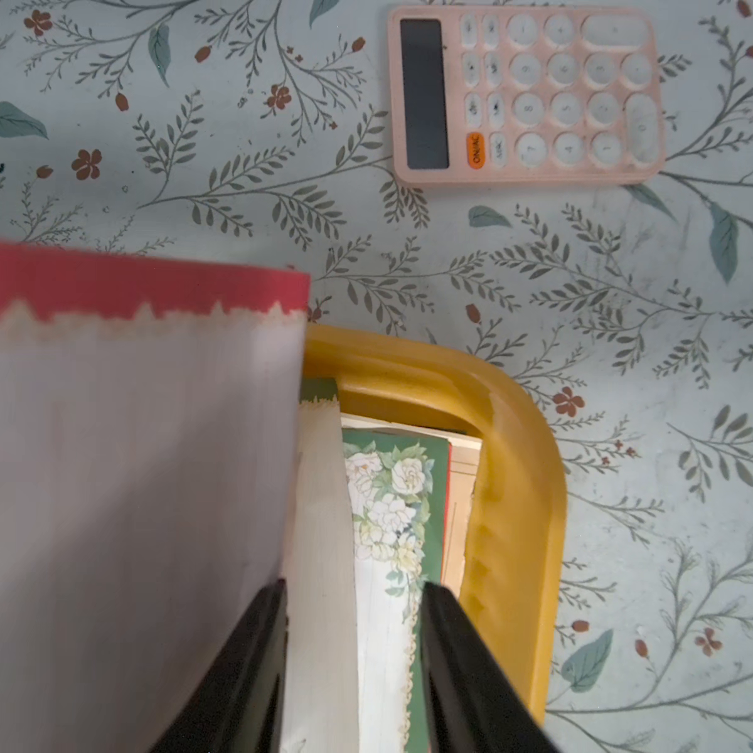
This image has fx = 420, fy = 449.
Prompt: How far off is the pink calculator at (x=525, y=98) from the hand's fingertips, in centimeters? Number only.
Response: 23.1

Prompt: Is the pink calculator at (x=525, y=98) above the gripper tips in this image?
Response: yes

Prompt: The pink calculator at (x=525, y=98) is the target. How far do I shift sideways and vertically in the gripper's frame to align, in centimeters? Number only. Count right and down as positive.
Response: [8.2, -10.7]

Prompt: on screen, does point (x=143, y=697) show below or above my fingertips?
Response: below

